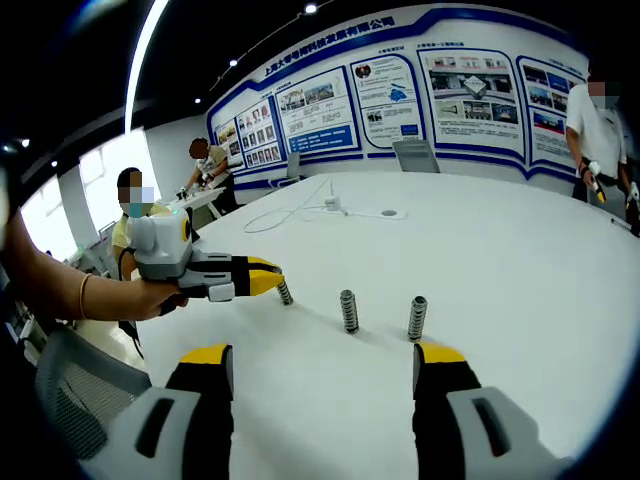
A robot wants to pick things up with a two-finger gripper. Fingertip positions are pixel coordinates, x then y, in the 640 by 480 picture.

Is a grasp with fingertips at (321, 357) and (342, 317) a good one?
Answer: No

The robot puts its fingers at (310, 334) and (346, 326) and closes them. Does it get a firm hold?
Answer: No

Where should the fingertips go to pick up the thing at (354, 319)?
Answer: [[332, 316], [367, 310]]

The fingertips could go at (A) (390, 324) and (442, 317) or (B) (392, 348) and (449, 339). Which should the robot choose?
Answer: A

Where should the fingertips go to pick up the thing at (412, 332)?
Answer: [[399, 322], [434, 320]]

